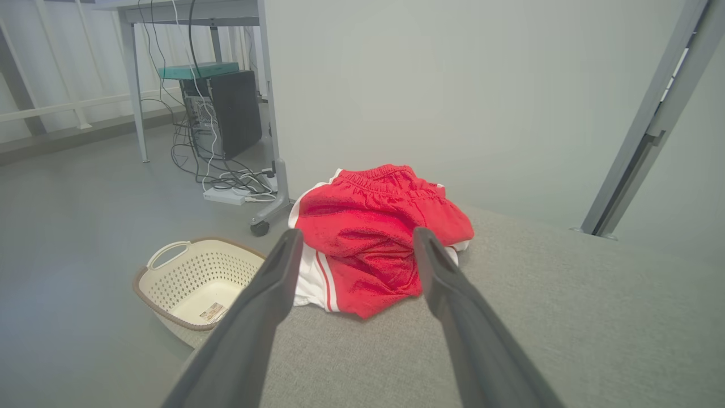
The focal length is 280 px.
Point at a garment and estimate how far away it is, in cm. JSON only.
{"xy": [355, 214], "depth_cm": 31.3}
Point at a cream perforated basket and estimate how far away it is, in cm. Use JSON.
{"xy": [190, 288], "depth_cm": 68.6}
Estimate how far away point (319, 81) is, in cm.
82.9
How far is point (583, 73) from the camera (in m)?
0.558
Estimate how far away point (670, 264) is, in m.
0.373
